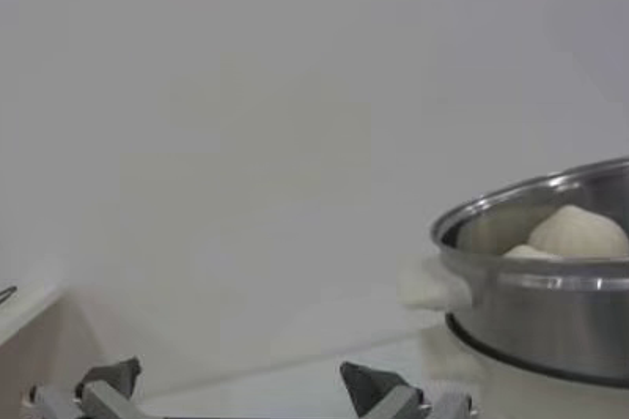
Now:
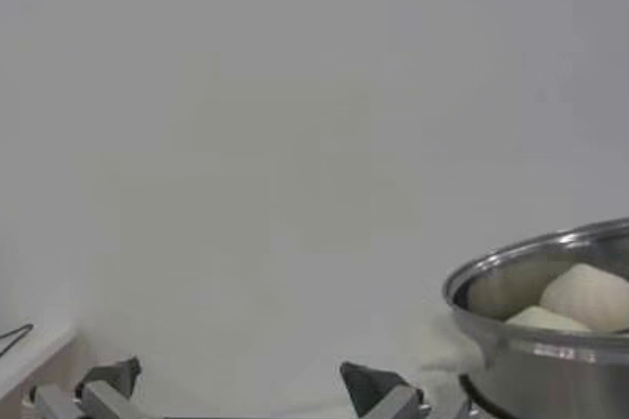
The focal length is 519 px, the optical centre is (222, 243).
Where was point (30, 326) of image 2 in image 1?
[14, 289]
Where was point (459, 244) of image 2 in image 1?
[446, 196]
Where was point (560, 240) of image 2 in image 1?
[549, 183]
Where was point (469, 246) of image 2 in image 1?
[456, 197]
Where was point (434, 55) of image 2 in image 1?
[422, 1]
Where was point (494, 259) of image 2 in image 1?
[483, 203]
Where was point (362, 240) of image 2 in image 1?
[349, 193]
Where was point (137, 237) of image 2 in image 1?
[121, 194]
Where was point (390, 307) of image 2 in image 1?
[377, 261]
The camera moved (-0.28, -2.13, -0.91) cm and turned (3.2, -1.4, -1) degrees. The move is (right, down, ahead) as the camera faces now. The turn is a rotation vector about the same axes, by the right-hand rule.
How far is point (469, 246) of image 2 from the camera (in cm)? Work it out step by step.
Match in image 1: (456, 197)
Lens distortion: small
With the camera's turn undone = (456, 197) rotated by (-3.2, 1.4, 1) degrees = (471, 230)
Shift in y = 230 - 246 = -16 px
Pixels from centre = 230 - 243 = -13 px
Depth = (focal length * move down - pixels from centre * move ahead) / shift = (519 * (-2.13) - (-13) * (-0.91)) / (-16) = (-1105.47 - 11.83) / (-16) = -1117.3 / (-16) = 69.8 cm
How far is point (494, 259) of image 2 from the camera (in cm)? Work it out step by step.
Match in image 1: (483, 203)
Lens distortion: small
With the camera's turn undone = (483, 203) rotated by (-3.2, 1.4, 1) degrees = (499, 236)
Shift in y = 236 - 259 = -23 px
Pixels from centre = 236 - 243 = -7 px
Depth = (focal length * move down - pixels from centre * move ahead) / shift = (519 * (-2.13) - (-7) * (-0.91)) / (-23) = (-1105.47 - 6.37) / (-23) = -1111.84 / (-23) = 48.3 cm
